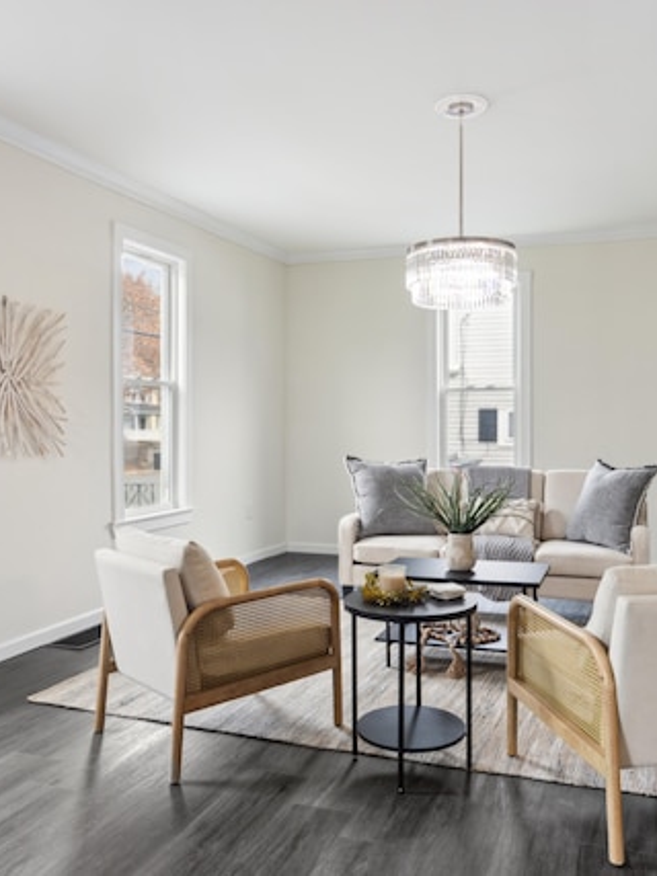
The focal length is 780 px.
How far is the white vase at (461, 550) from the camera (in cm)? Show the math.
Edge pixels: (459, 532), (459, 572)
True span: about 18.0 cm
Apparent span = 572 - 532 = 40 px
Distance from the camera = focal length * true span / apparent span = 780 * 18.0 / 40 = 351.0 cm
